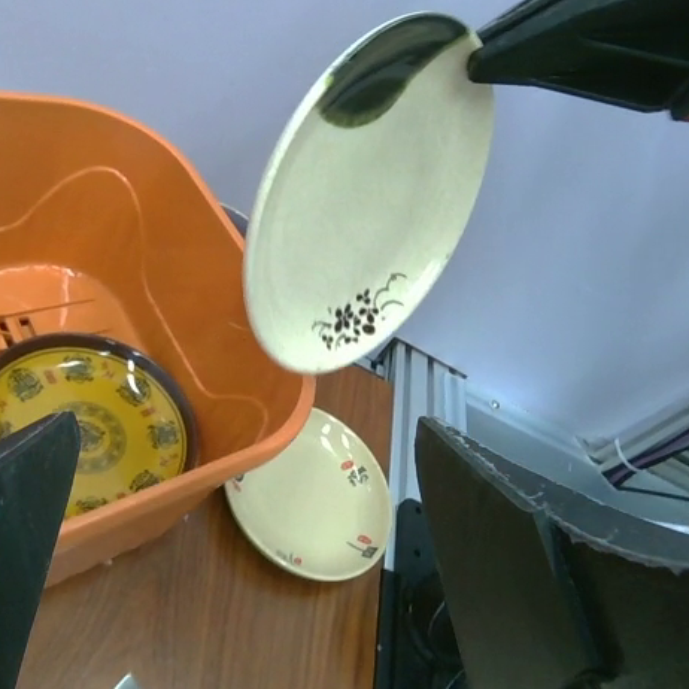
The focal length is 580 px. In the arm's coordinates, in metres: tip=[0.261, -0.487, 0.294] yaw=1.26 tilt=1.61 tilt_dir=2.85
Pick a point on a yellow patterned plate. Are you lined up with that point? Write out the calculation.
Yellow patterned plate: at (136, 421)
Going straight down, the gripper lands at: (69, 685)
Gap right in the picture: about 0.004 m
Gap up in the picture: about 0.159 m
Picture right, in the arm's axes = (cos(yaw), sin(yaw)) = (cos(1.26), sin(1.26)) = (0.306, 0.952)
Picture up, in the arm's axes = (-sin(yaw), cos(yaw)) = (-0.952, 0.306)
Move = gap right * picture right + gap up * picture up = 0.004 * (0.306, 0.952) + 0.159 * (-0.952, 0.306) = (-0.150, 0.052) m
Target = tip + move = (0.261, -0.487) + (-0.150, 0.052) = (0.111, -0.435) m
Distance to move = sqrt((-0.150)^2 + 0.052^2) = 0.159 m
Lined up (within 0.02 m)? 0.159 >= 0.02, so no
